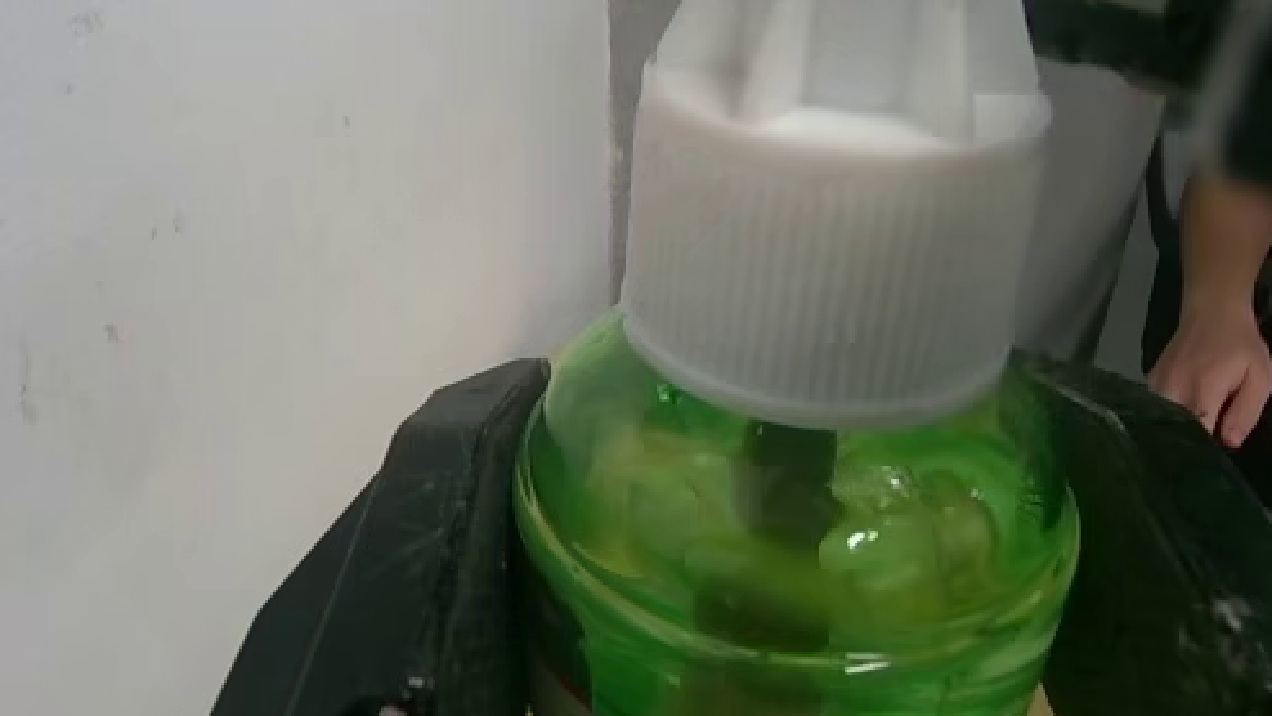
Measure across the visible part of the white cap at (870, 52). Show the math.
Physical size ≈ 2.2 cm
Edge pixels: (665, 37), (1033, 65)
Apparent size = √((1033 - 665)² + (65 - 37)²) = 369 px
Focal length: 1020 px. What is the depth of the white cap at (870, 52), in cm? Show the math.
Distance from the camera = focal length · physical size / apparent size = 1020 · 2.2 / 369 = 6.1 cm
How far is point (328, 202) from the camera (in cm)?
35.3
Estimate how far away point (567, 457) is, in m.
0.071
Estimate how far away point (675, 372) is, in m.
0.065
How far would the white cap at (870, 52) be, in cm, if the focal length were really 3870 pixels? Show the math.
Distance from the camera = focal length · physical size / apparent size = 3870 · 2.2 / 369 = 23.1 cm
